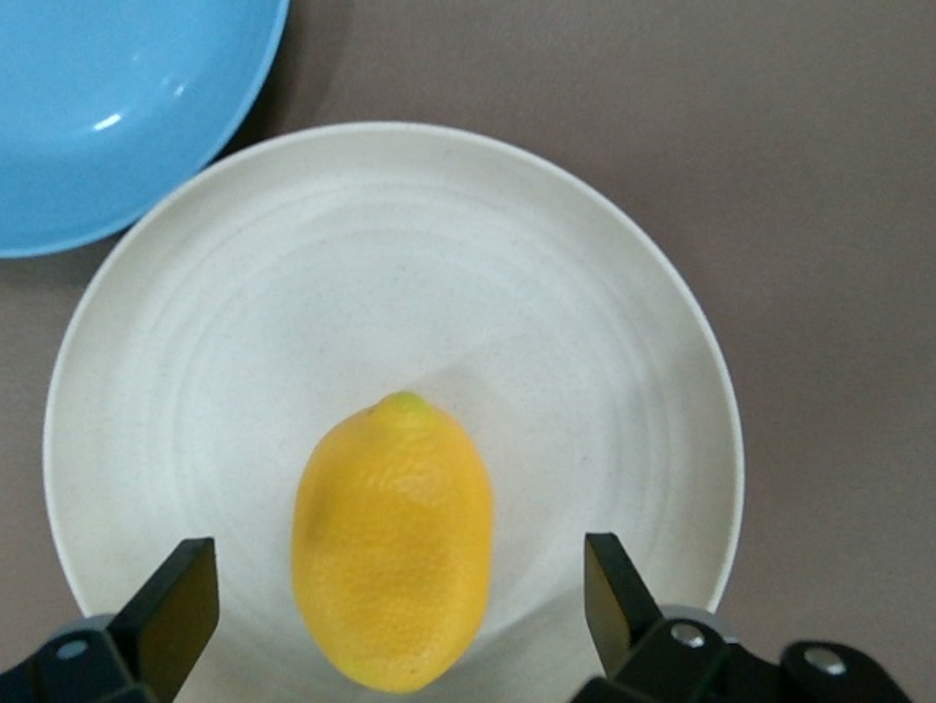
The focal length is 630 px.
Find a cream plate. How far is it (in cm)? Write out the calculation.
Location: (343, 266)
Edges: (47, 412), (737, 412)
Span in the image = 737 - 47 = 690 px
True span ≈ 21.4 cm
Depth = focal length · true span / span in the image = 630 · 21.4 / 690 = 19.5 cm
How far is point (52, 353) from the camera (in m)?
0.23
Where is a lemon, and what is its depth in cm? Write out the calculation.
Location: (393, 502)
Edges: (292, 542), (492, 542)
Span in the image = 492 - 292 = 200 px
True span ≈ 6.1 cm
Depth = focal length · true span / span in the image = 630 · 6.1 / 200 = 19.2 cm
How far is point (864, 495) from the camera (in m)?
0.23
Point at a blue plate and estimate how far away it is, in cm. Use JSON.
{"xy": [95, 58], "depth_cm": 20.6}
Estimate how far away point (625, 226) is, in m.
0.18
